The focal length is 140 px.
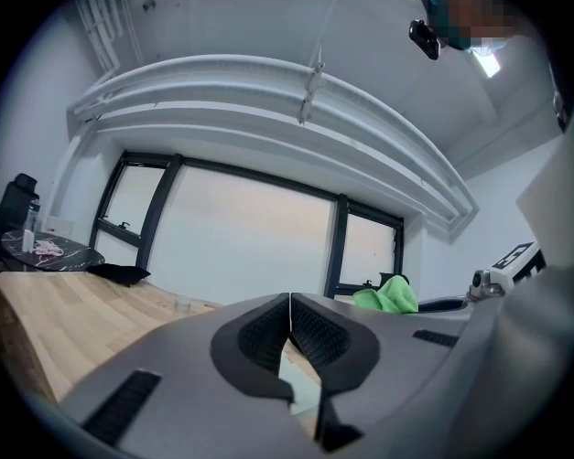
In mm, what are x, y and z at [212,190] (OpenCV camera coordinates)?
(-654, -342, 1109)

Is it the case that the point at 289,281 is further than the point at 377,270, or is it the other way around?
the point at 377,270

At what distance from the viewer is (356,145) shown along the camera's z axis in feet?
2.983

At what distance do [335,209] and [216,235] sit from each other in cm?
107.4

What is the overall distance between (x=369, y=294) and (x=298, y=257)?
0.993 m

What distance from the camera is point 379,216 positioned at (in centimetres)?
127.9

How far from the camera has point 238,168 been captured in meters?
1.123

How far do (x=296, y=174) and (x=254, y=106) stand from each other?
58.7 centimetres

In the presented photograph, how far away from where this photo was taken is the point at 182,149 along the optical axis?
0.938 m

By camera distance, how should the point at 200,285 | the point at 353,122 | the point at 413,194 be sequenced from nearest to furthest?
the point at 353,122 < the point at 200,285 < the point at 413,194

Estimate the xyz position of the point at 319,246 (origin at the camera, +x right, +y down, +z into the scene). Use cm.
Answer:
(28.1, 14.9, 118.8)

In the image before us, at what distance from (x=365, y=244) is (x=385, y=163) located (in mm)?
770

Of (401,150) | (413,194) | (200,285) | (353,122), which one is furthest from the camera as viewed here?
(413,194)

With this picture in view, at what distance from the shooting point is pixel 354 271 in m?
1.174

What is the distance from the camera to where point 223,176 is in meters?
1.143

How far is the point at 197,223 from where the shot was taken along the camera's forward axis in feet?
3.431

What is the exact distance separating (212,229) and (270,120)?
953 millimetres

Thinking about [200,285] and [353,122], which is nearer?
[353,122]

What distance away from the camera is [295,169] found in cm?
103.6

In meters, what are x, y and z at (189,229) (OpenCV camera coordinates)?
(-0.827, -0.001, 1.028)

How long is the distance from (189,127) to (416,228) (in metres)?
2.344

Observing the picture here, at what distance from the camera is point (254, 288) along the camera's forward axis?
1.037 meters
